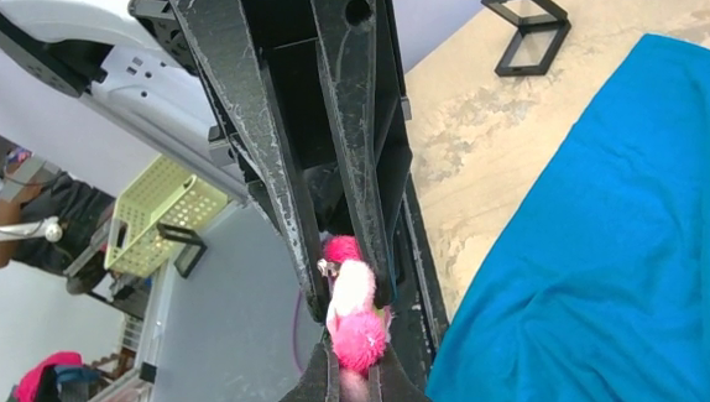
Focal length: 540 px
how far away is the spot at x=562, y=43 from the camera in this shot
593 mm
What's the z-distance of the spot at x=484, y=29 from the camera?
718 mm
How far does the spot at x=484, y=29 sit from the spot at x=562, y=43?
148 mm
What distance separates the spot at x=191, y=339 from the camera?
842 mm
What distance is the spot at x=110, y=59 from the camera at?
489 mm
Is the gap between the camera and the spot at x=353, y=295 smaller than 80 mm? Reply YES or NO.
NO
Give me the depth of the spot at x=410, y=20.
774 mm
